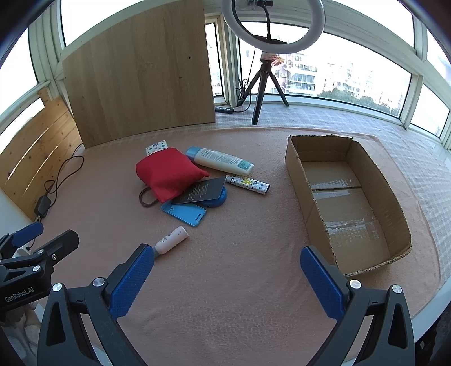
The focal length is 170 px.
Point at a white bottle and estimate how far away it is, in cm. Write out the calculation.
Pixel: (204, 156)
Endpoints: (216, 169), (221, 152)
Size in pixels = sqrt((221 - 216)^2 + (169 - 152)^2) = 18 px
True size: about 3.6 cm
Depth = focal length * true size / size in pixels = 170 * 3.6 / 18 = 34.0 cm
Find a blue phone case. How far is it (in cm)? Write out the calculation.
Pixel: (190, 214)
Endpoints: (178, 219), (186, 203)
Size in pixels = sqrt((186 - 178)^2 + (219 - 203)^2) = 18 px
True size: about 3.1 cm
Depth = focal length * true size / size in pixels = 170 * 3.1 / 18 = 29.3 cm
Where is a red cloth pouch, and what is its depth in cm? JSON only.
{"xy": [166, 171], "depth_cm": 29.5}
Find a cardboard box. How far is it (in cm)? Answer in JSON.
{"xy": [356, 223], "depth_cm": 23.8}
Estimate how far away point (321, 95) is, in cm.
52.9
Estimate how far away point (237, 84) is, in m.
0.476
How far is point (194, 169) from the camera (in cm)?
30.9
